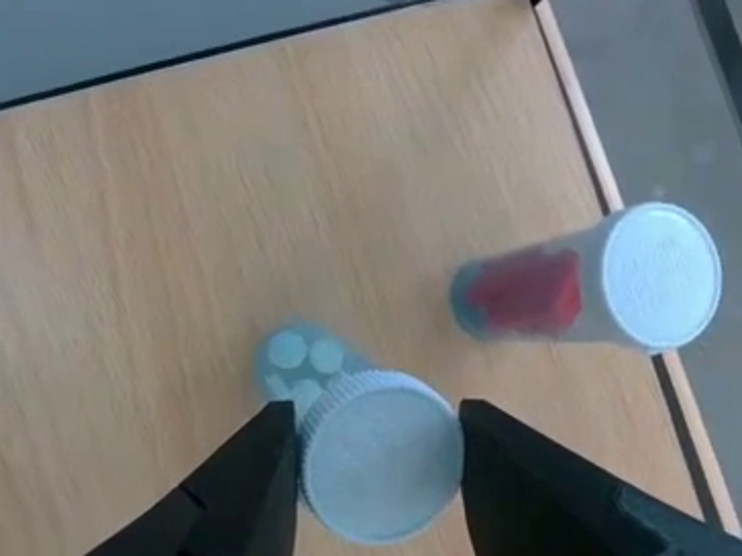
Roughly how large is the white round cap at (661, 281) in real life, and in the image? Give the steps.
Real size ≈ 2.5 cm
Edges: (661, 204), (661, 349)
Apparent size = 349 - 204 = 145 px
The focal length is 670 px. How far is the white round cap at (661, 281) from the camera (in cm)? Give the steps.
Distance = focal length * real size / apparent size = 670 * 2.5 / 145 = 11.6 cm
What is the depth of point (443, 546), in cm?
16.8
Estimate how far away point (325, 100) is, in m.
0.17
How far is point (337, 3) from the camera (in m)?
0.21
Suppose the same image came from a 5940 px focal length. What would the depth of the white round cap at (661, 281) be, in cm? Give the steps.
Distance = focal length * real size / apparent size = 5940 * 2.5 / 145 = 102.4 cm
